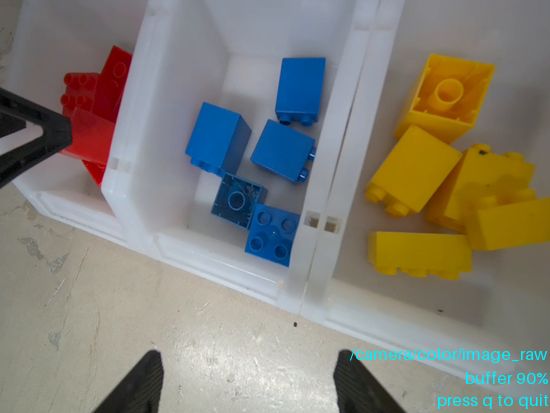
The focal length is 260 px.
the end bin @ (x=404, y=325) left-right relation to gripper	right
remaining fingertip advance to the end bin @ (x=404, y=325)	41 mm
